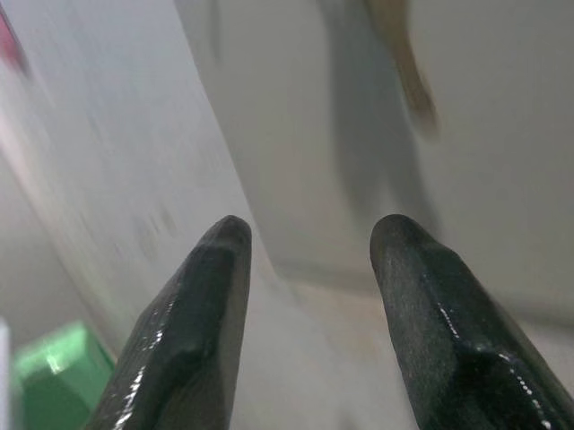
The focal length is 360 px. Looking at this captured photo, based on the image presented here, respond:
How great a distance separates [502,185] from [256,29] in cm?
10.0

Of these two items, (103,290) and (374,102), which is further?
(103,290)

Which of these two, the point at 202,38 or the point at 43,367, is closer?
the point at 202,38

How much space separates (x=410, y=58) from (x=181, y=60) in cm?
12.9

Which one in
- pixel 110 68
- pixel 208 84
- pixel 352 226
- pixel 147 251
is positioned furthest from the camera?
pixel 147 251

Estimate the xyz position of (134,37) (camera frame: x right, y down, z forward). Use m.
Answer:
(-0.092, -0.103, 0.213)

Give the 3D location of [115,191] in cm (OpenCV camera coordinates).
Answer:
(-18.9, -2.2, 39.2)

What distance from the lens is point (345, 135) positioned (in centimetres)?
12.5

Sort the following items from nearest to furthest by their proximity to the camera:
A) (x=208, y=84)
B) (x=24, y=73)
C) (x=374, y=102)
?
1. (x=374, y=102)
2. (x=208, y=84)
3. (x=24, y=73)

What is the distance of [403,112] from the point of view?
10.4 cm

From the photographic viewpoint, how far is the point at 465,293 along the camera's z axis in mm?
64

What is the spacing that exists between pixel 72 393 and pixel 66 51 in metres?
0.829

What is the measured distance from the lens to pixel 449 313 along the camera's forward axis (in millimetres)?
61

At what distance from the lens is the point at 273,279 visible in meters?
0.206

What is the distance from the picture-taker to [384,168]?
11.8 cm

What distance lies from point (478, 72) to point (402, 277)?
52 millimetres

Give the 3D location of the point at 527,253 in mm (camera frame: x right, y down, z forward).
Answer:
(61, 11, 93)

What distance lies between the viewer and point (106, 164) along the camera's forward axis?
37.7 cm

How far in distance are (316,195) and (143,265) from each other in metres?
0.347

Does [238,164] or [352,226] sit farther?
[238,164]

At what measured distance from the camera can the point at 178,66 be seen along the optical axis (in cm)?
18.8

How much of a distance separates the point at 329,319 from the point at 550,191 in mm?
119

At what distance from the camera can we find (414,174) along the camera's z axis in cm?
11.0
